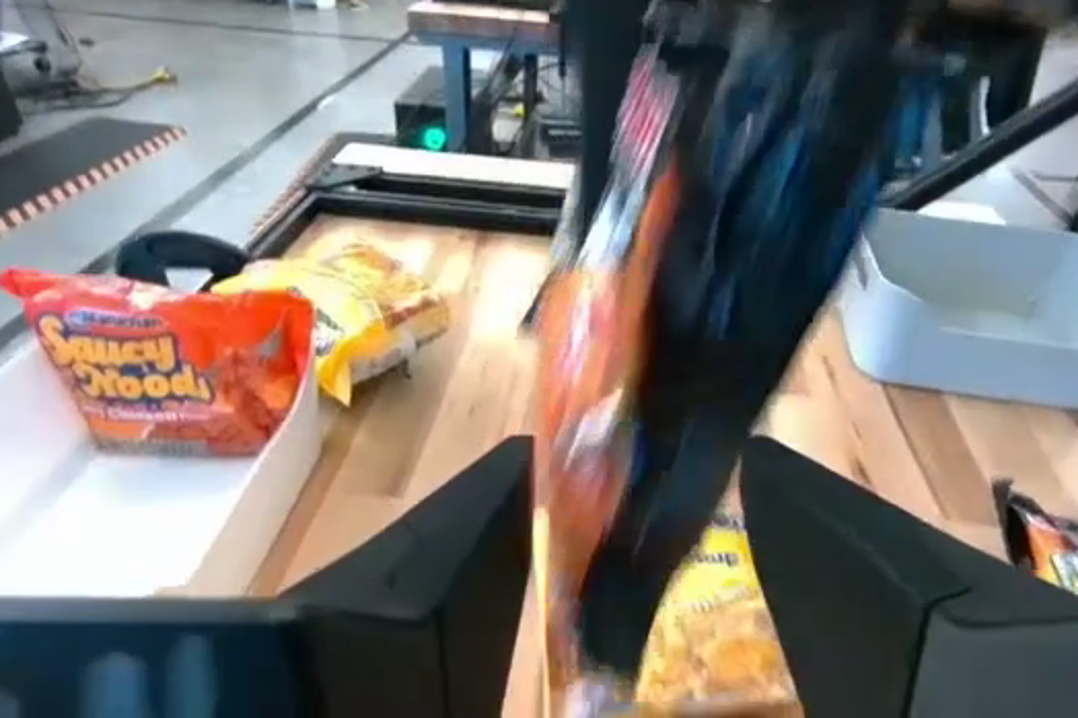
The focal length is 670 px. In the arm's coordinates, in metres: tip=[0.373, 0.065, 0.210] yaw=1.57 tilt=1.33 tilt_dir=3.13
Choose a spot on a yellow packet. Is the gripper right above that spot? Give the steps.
Yellow packet: at (383, 315)
Going straight down, the gripper lands at: (648, 469)
Error right in the image ≈ -0.131 m
Error up in the image ≈ 0.280 m
Image right, in the arm's axes = (cos(yaw), sin(yaw)) = (cos(1.57), sin(1.57)) = (0.001, 1.000)
Image up, in the arm's axes = (-sin(yaw), cos(yaw)) = (-1.000, 0.001)
Move = error right · image right + error up · image up = -0.131 · (0.001, 1.000) + 0.280 · (-1.000, 0.001) = (-0.280, -0.131) m
Target = tip + move = (0.373, 0.065) + (-0.280, -0.131) = (0.093, -0.066) m
Distance to move = √((-0.280)² + (-0.131)²) = 0.309 m
Lined up (within 0.02 m)? 0.309 ≥ 0.02, so no
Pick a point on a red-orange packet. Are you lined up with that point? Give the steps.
Red-orange packet: at (182, 365)
Going straight down, the gripper lands at: (648, 469)
Error right in the image ≈ -0.213 m
Error up in the image ≈ 0.199 m
Image right, in the arm's axes = (cos(yaw), sin(yaw)) = (cos(1.57), sin(1.57)) = (0.001, 1.000)
Image up, in the arm's axes = (-sin(yaw), cos(yaw)) = (-1.000, 0.001)
Move = error right · image right + error up · image up = -0.213 · (0.001, 1.000) + 0.199 · (-1.000, 0.001) = (-0.199, -0.213) m
Target = tip + move = (0.373, 0.065) + (-0.199, -0.213) = (0.174, -0.148) m
Distance to move = √((-0.199)² + (-0.213)²) = 0.291 m
Lined up (within 0.02 m)? 0.291 ≥ 0.02, so no
